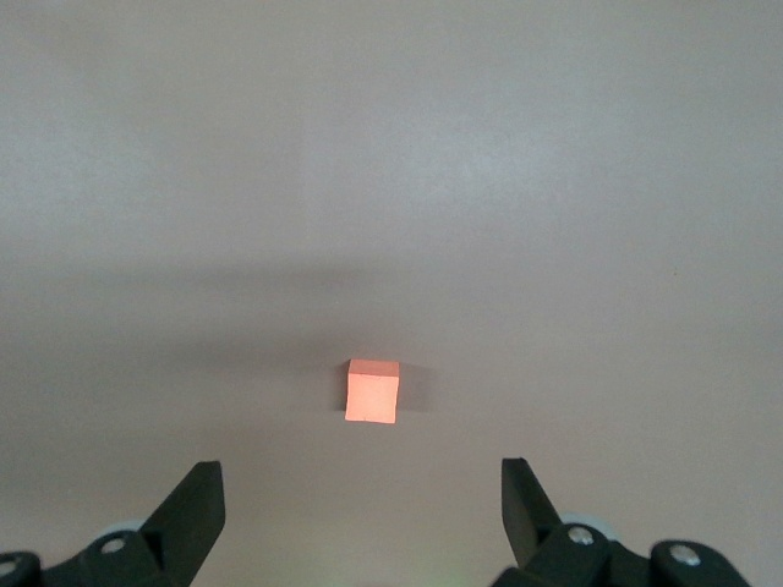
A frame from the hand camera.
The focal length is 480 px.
Q: Would moving the gripper 20 inches in its pointing direction leave it still before the bright orange foam block near [373, 379]?
A: No
